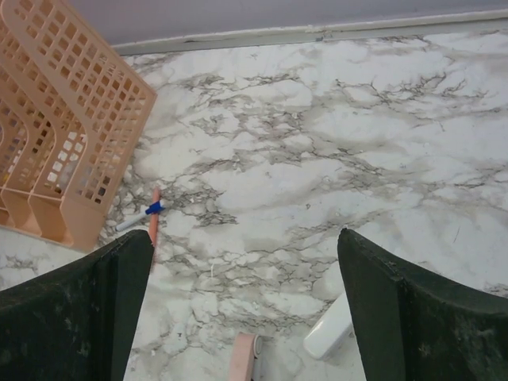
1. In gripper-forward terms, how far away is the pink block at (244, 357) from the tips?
24 mm
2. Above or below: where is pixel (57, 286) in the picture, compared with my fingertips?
below
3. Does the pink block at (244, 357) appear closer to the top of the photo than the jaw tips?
no
